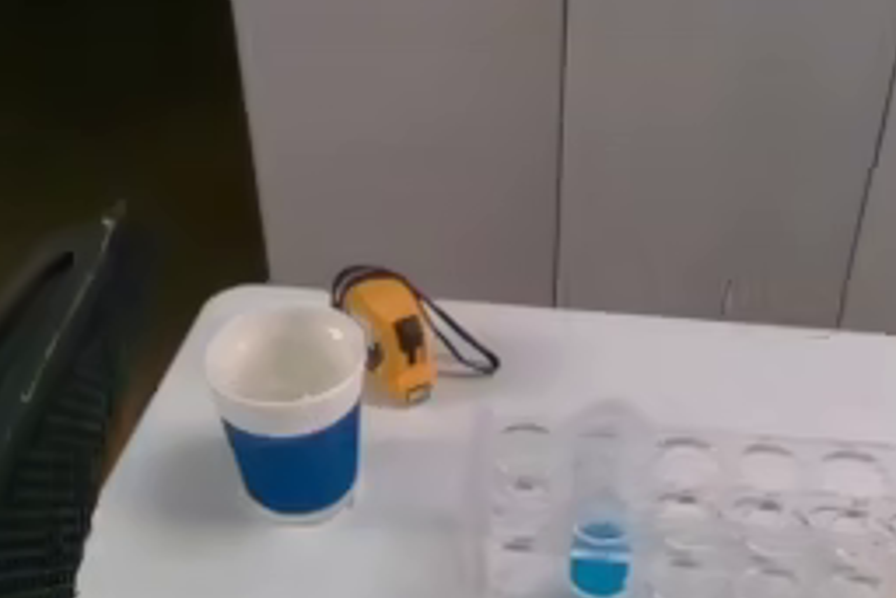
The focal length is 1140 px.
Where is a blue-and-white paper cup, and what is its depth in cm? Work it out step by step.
Position in the image: (288, 351)
Edge pixels: (285, 309), (285, 515)
Span in pixels = 515 − 309 = 206 px
True span ≈ 10.3 cm
Distance from the camera = focal length × true span ÷ span in pixels = 1140 × 10.3 ÷ 206 = 57.0 cm
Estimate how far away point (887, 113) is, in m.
1.365
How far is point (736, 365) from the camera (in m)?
0.664
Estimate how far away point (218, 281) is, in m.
2.044
